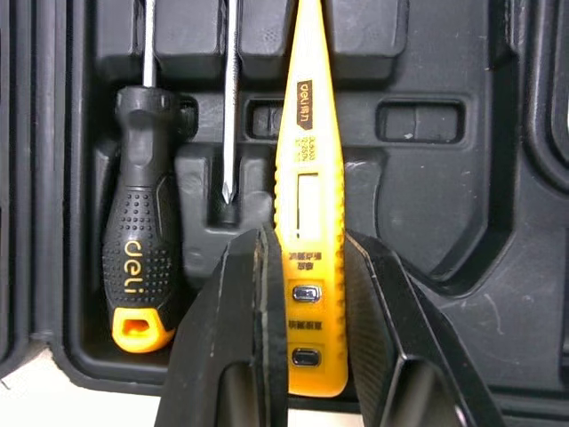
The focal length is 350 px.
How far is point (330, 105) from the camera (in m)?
0.096
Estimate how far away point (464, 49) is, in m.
0.105
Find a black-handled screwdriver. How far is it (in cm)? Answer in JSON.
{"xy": [143, 258], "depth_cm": 10.2}
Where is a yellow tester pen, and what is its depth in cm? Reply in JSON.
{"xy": [302, 133], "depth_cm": 9.5}
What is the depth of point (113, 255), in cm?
10.2
